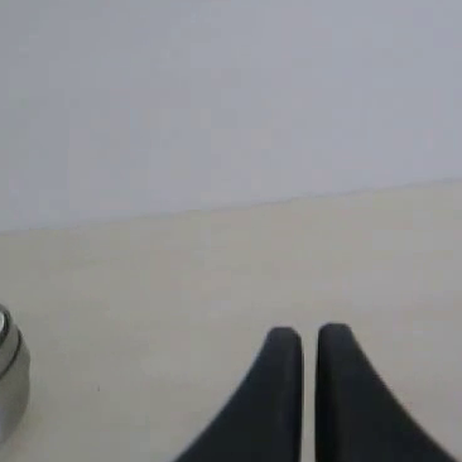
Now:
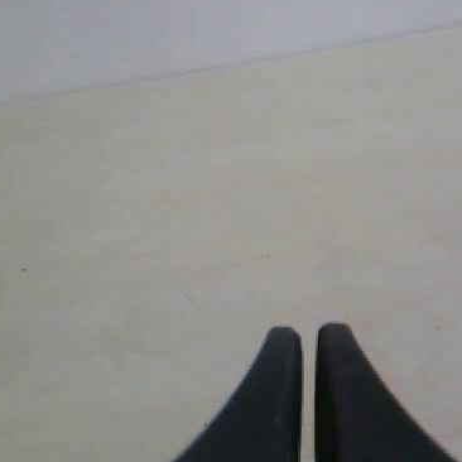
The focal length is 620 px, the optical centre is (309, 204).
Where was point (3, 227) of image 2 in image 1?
[84, 352]
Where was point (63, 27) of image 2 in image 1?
[155, 163]
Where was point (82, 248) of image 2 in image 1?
[157, 378]
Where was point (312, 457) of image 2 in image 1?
on the gripper
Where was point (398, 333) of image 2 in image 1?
out of view
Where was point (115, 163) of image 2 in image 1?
[192, 293]
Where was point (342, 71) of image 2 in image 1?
[410, 214]
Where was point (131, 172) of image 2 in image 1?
[207, 303]
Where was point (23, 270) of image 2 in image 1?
[100, 397]
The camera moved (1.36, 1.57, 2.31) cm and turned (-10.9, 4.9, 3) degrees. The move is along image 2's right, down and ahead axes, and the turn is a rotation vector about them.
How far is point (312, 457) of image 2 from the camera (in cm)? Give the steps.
Match in image 1: it moves with the camera, so can't triangulate
Depth ≈ 10.9 cm
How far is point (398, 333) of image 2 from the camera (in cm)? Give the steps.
Match in image 1: out of view, so can't triangulate
Depth ≈ 33.7 cm
